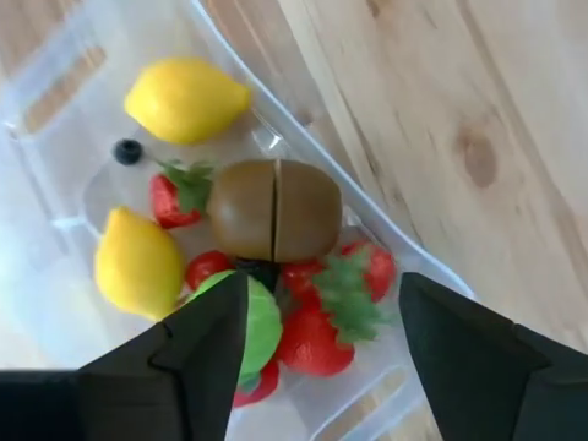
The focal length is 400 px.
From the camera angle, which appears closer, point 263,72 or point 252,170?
point 252,170

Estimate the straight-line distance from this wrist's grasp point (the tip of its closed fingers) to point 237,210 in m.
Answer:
0.08

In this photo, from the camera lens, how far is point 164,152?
22.6 cm

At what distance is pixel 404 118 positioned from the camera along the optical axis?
218 mm

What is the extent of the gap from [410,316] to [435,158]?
14.1cm

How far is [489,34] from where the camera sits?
213 mm

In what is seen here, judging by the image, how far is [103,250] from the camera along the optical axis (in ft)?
0.64

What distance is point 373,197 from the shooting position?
22.0 centimetres

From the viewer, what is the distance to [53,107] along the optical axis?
0.23 m

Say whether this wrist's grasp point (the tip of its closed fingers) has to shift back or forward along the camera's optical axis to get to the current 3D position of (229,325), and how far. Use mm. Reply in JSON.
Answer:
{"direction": "back", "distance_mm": 27}

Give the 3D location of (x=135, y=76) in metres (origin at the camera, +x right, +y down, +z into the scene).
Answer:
(-0.090, -0.082, 0.226)

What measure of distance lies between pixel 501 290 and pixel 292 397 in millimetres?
133

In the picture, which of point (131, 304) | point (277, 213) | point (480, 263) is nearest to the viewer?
point (277, 213)

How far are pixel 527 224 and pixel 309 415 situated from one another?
0.16 meters

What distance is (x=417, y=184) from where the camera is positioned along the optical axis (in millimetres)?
219

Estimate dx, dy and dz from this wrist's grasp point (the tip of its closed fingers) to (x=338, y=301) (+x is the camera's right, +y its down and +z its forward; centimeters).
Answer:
(1.1, 1.9, 7.9)

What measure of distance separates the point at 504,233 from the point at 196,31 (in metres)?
0.20

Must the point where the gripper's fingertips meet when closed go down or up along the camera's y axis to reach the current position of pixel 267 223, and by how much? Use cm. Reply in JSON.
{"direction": "up", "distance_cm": 1.9}

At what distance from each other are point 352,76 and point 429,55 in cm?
4.3

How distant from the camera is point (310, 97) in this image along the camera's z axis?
22.0 cm

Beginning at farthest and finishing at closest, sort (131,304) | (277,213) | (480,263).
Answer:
(480,263), (131,304), (277,213)

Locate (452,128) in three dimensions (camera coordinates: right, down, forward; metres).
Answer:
(0.087, -0.051, 0.216)

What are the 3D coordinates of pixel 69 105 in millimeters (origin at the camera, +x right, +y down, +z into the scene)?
(-130, -66, 229)

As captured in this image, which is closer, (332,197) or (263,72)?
(332,197)

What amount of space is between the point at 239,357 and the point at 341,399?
0.505 feet

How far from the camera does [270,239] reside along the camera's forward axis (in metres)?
0.18

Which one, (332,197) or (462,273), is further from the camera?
(462,273)
